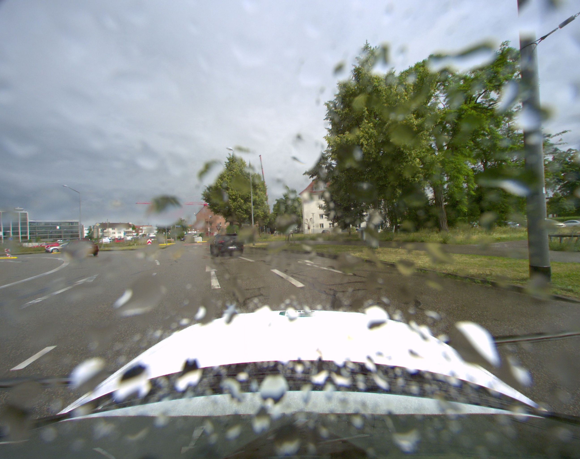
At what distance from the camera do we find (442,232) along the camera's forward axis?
17.1 m

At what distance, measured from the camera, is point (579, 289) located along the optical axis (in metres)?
4.55

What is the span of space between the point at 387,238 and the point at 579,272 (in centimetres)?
1416

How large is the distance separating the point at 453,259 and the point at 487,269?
2.22 m

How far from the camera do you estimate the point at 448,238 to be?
15.2 meters

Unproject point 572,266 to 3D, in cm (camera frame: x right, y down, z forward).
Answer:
(826, 113, 643)

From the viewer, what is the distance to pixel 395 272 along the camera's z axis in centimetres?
702

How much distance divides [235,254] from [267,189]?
28231 mm

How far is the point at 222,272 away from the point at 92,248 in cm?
1374

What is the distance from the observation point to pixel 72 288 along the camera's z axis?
21.9 feet

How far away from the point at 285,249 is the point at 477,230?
15.9 meters

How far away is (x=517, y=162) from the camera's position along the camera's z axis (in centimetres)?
2119

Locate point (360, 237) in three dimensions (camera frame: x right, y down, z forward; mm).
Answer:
(7363, 972, 24178)

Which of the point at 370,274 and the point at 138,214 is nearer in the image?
the point at 370,274

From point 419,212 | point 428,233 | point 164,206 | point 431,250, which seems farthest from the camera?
point 164,206

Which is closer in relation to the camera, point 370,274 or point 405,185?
point 370,274

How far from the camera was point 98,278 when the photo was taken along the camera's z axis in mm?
8114

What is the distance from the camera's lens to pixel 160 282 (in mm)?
7185

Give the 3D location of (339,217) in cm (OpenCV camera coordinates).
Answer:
(549, -132, 2618)

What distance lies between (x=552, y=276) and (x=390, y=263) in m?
4.20

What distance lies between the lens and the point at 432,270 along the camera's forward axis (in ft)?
23.0

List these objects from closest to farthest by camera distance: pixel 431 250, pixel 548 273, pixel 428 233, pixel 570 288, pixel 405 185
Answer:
pixel 570 288 → pixel 548 273 → pixel 405 185 → pixel 431 250 → pixel 428 233

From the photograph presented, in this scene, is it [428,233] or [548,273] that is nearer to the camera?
[548,273]
